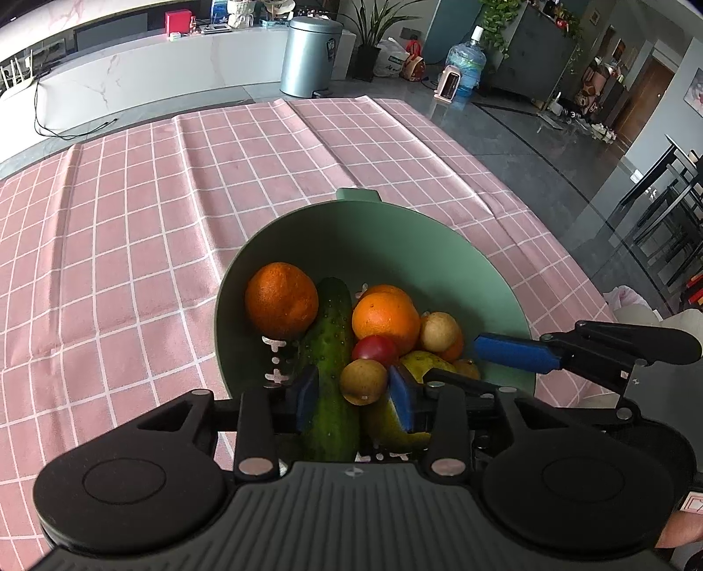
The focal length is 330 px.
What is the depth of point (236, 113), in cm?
41.8
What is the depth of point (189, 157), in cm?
33.8
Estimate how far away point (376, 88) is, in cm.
165.7
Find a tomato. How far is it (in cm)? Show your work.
Pixel: (374, 349)
Edge pixels: (355, 345), (399, 354)
Size in the image = sqrt((399 - 355)**2 + (354 - 345)**2) = 45 px
Physical size ~ 2.5 cm
Distance from the camera = focal length * physical size / size in the image = 330 * 2.5 / 45 = 18.3 cm
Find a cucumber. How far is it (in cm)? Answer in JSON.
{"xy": [331, 352], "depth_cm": 18.5}
